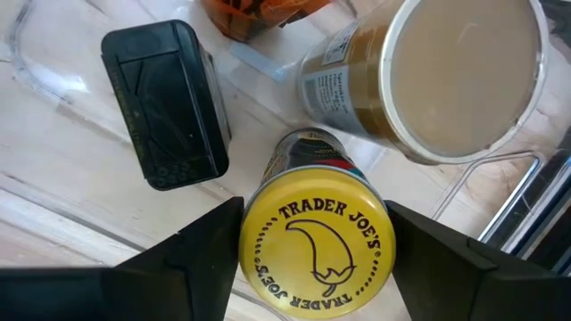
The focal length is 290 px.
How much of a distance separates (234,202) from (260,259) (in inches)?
0.85

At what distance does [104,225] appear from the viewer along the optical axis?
19.1 centimetres

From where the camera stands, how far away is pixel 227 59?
7.16 inches

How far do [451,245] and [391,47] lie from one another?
0.181 ft

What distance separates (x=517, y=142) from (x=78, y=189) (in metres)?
0.33

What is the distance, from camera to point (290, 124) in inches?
7.81

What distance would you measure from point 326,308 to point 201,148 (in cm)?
6.9

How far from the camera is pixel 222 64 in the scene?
0.598 feet

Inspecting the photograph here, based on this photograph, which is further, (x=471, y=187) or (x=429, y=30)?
(x=471, y=187)

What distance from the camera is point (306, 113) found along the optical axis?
0.643ft

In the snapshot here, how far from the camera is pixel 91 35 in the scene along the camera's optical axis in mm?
166

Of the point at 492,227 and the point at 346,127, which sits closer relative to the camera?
the point at 346,127

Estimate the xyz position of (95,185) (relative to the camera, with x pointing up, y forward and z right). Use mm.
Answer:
(-16, 185, -123)

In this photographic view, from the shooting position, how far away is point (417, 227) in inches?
3.06

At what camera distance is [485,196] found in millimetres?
242

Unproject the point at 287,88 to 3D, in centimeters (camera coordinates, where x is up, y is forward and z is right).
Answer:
(4.8, 19.3, 0.1)

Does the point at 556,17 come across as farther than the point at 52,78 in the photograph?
Yes
